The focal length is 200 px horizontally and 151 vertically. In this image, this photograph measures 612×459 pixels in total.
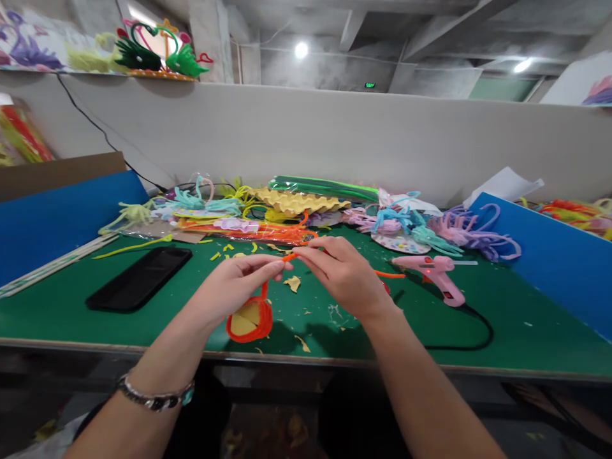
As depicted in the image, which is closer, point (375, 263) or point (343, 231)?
point (375, 263)

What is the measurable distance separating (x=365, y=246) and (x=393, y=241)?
75 mm

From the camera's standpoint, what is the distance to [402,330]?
7.87 inches

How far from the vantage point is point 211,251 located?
0.43m

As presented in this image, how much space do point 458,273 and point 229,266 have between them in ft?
1.54

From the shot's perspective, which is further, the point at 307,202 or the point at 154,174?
the point at 154,174

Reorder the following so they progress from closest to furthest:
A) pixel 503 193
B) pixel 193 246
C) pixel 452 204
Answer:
1. pixel 193 246
2. pixel 503 193
3. pixel 452 204

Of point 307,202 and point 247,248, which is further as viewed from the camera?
point 307,202

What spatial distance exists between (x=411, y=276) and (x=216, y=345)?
368 mm

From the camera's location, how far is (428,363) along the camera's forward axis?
19.9 cm

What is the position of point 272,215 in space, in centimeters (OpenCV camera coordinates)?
(-9.1, -5.0, 54.5)

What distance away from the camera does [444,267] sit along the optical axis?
0.34 metres

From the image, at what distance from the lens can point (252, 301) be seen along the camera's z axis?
9.24 inches

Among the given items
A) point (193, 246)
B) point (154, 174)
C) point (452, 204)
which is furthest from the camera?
point (452, 204)

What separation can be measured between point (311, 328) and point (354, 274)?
0.17m

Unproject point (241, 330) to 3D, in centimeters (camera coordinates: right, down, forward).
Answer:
(-7.1, 14.7, 21.8)

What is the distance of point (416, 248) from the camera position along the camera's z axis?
0.50 metres

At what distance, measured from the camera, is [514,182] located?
1.651ft

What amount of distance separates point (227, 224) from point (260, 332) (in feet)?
1.09

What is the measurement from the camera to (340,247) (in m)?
0.20

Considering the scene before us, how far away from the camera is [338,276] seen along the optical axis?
0.610ft

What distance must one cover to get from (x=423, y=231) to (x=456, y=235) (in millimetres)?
71

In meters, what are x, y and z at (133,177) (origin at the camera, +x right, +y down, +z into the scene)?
(-0.460, -0.183, 0.513)
